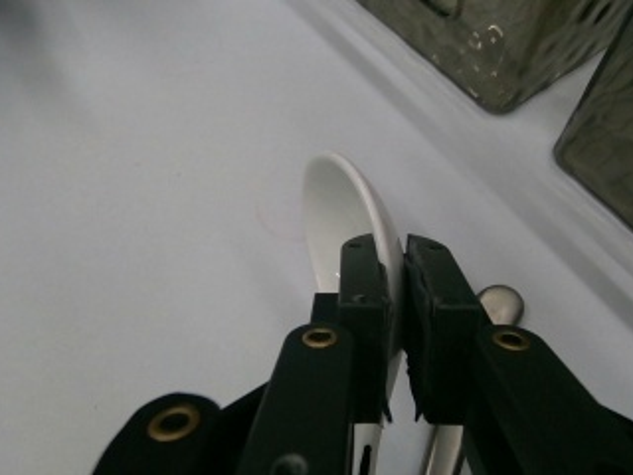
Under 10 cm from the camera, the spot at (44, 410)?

no

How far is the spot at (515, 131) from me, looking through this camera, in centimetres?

Looks like 18.9 cm.

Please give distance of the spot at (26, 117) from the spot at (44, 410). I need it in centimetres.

That's roughly 15.5 cm.

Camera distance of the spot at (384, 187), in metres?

About 0.186 m from the camera.

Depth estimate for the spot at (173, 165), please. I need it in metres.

Roughly 0.209 m from the viewpoint.

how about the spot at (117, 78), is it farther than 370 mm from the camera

no

